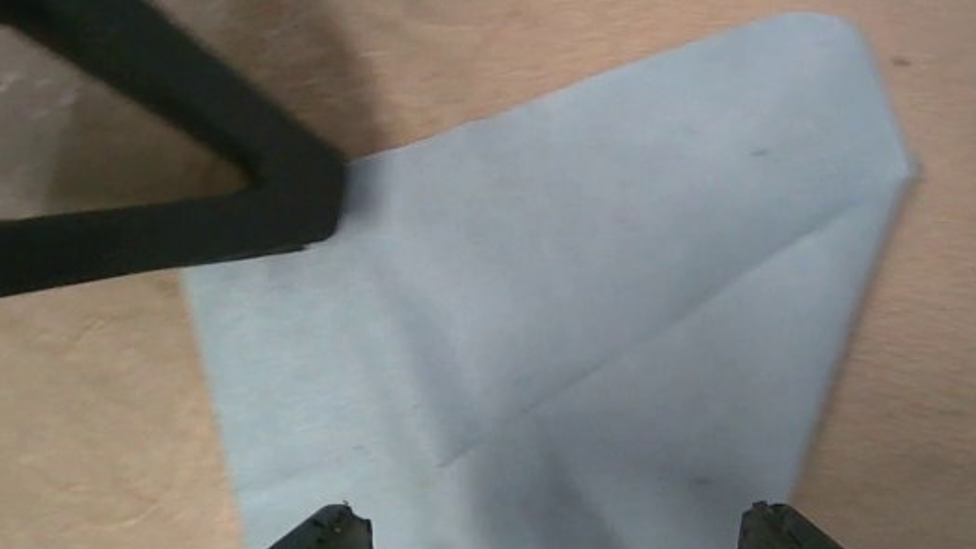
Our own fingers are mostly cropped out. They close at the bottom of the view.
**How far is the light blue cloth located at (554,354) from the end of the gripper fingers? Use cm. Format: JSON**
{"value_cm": 4.1}

